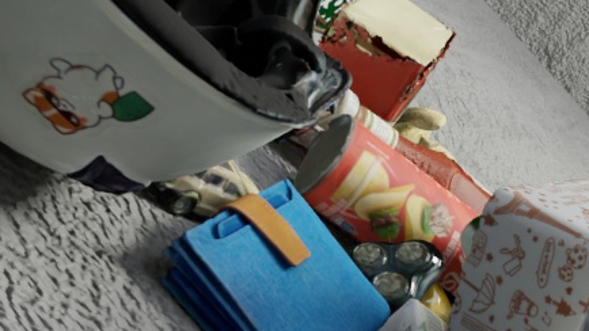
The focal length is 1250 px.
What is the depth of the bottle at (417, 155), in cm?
94.7
